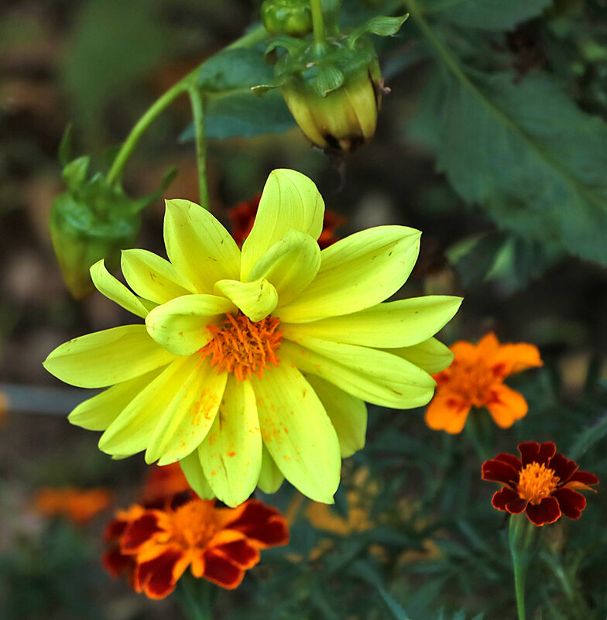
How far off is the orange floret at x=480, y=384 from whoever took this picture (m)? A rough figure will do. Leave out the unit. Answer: 0.31
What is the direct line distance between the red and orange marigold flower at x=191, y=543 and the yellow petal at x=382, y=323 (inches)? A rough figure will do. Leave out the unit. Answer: 3
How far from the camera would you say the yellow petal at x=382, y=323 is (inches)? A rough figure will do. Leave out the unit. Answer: 11
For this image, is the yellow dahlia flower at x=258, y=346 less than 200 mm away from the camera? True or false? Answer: false
